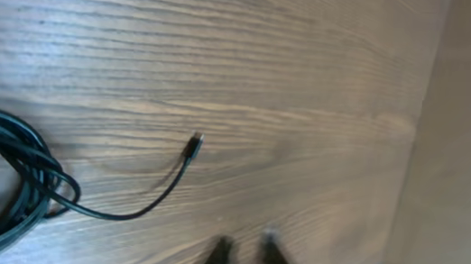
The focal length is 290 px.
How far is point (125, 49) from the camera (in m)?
0.241
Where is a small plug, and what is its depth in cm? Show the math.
Position in the image: (196, 141)
Edge pixels: (187, 157), (199, 133)
Size in the image = sqrt((199 - 187)**2 + (157 - 133)**2) = 27 px
Real size ~ 2.9 cm
Depth = focal length * real size / size in the image = 290 * 2.9 / 27 = 31.1 cm
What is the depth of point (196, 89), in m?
0.295
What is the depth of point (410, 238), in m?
0.785
